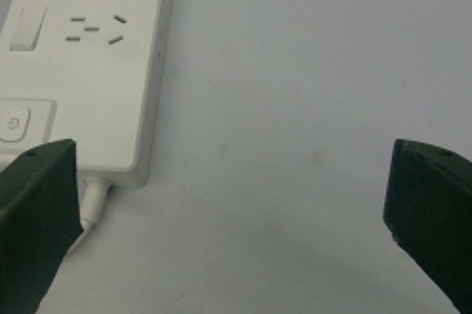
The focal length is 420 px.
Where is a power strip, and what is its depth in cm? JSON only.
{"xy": [71, 84], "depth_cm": 20.6}
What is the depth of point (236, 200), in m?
0.200
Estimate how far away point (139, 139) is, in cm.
19.2
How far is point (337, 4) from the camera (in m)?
0.243
